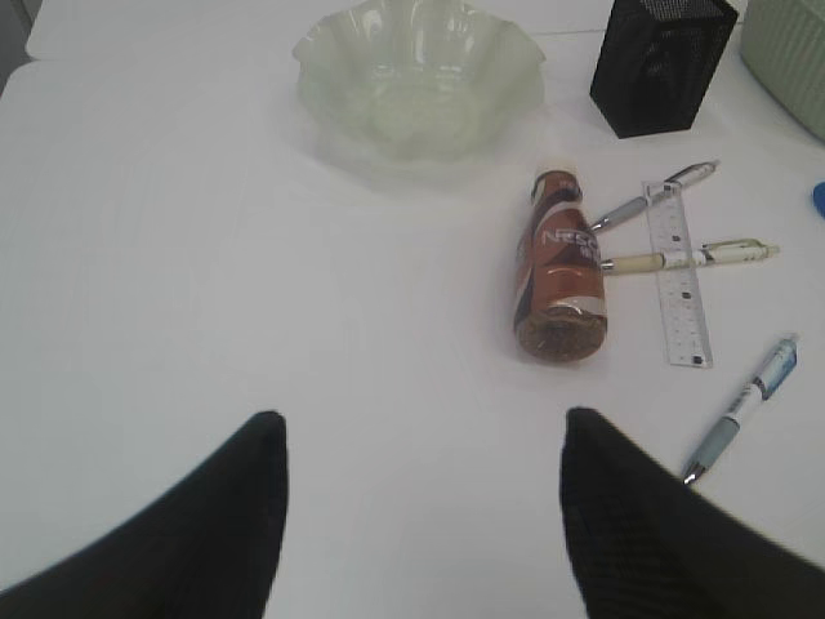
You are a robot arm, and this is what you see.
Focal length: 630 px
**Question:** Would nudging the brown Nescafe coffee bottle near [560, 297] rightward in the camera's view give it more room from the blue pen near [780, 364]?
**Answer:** No.

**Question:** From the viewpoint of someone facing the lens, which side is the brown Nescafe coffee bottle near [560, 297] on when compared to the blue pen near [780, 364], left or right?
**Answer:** Right.

